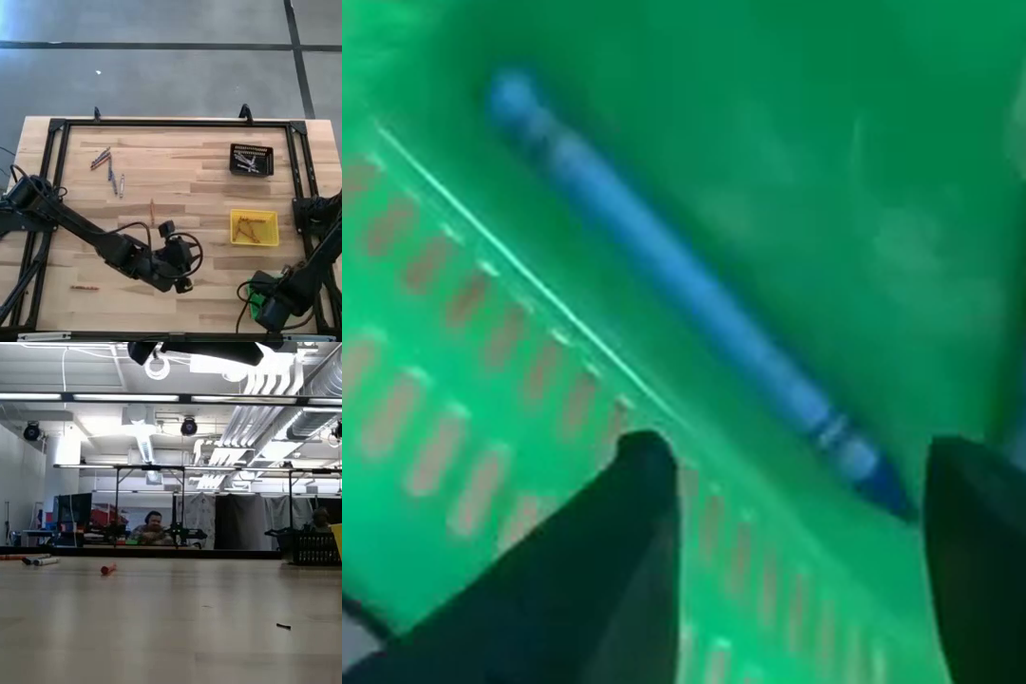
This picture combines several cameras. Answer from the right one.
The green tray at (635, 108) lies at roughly 6 in from the camera.
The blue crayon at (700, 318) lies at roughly 6 in from the camera.
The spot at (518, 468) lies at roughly 5 in from the camera.
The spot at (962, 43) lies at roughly 5 in from the camera.
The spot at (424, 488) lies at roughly 5 in from the camera.
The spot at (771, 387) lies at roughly 6 in from the camera.
